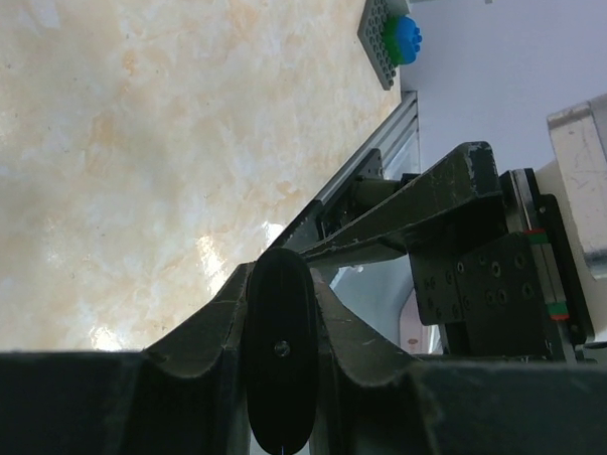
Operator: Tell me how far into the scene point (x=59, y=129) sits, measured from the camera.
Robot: It's roughly 235 millimetres from the lens.
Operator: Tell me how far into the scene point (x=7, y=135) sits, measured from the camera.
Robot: It's roughly 212 millimetres from the lens.
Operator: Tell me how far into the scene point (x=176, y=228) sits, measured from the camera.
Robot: It's roughly 325 millimetres from the lens.
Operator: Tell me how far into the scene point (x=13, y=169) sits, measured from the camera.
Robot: It's roughly 217 millimetres from the lens.
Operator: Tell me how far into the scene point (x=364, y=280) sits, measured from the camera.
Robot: It's roughly 682 millimetres from the lens.
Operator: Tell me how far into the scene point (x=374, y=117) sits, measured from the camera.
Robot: It's roughly 647 millimetres from the lens.
